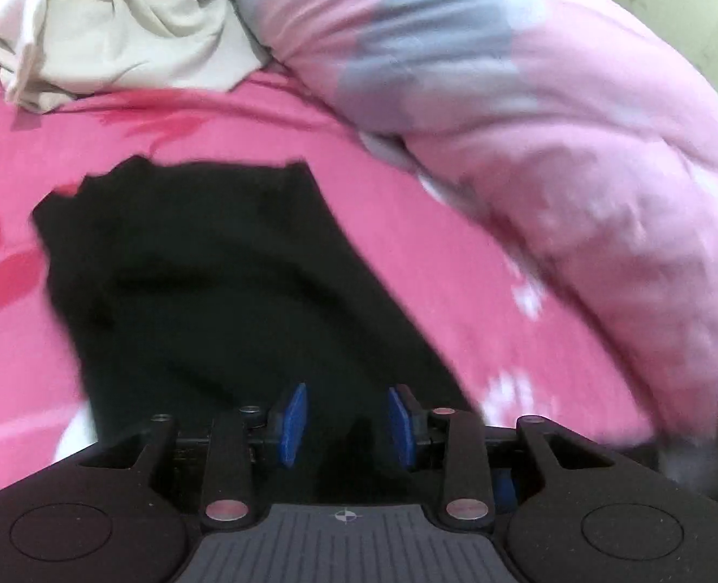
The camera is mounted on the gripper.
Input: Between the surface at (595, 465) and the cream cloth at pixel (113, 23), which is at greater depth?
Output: The cream cloth at pixel (113, 23) is the more distant one.
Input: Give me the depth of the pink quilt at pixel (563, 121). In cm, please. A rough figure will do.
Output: The depth is 29 centimetres.
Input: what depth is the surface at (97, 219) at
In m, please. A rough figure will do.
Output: I'd estimate 0.21 metres.
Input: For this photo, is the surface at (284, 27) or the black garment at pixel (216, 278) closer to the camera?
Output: The black garment at pixel (216, 278) is nearer.
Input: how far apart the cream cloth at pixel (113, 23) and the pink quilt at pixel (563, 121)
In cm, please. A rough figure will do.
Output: It's about 46 centimetres.
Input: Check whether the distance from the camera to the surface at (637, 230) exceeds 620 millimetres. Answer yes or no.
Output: no
